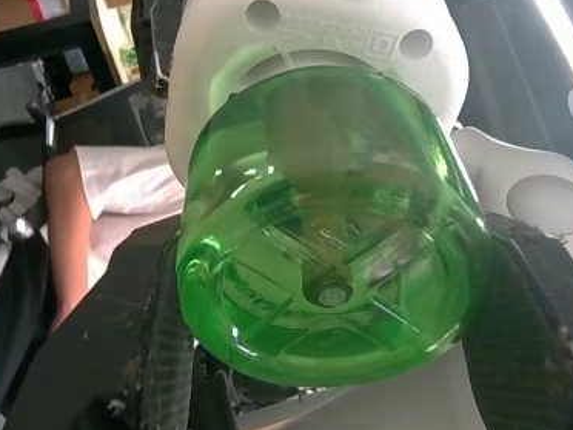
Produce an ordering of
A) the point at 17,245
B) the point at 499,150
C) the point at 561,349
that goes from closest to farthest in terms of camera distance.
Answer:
the point at 561,349
the point at 499,150
the point at 17,245

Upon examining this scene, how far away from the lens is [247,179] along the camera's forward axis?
75 millimetres

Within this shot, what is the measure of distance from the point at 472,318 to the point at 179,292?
0.125 feet

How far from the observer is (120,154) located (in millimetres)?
948

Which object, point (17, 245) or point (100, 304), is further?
point (17, 245)

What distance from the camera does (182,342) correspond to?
3.10 inches

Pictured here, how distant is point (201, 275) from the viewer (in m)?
0.07

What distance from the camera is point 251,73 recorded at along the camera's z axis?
100 millimetres

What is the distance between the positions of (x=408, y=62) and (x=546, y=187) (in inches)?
9.02

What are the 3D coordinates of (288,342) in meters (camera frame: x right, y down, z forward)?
(0.000, 0.017, 0.081)

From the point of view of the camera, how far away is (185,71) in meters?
0.10

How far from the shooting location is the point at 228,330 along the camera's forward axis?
0.08 metres

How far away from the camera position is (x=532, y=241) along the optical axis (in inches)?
3.09

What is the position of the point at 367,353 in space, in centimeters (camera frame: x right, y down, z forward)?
(1.0, 1.8, 8.1)

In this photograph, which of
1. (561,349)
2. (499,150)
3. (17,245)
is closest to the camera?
(561,349)

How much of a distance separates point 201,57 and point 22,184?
929 millimetres

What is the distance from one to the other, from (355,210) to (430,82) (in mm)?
36

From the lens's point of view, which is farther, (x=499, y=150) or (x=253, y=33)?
(x=499, y=150)

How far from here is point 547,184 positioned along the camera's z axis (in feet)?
0.98

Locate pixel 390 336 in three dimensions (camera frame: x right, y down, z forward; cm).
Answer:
(1.3, 1.6, 8.0)

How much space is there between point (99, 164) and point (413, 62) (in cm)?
89.8

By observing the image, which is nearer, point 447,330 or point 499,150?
point 447,330
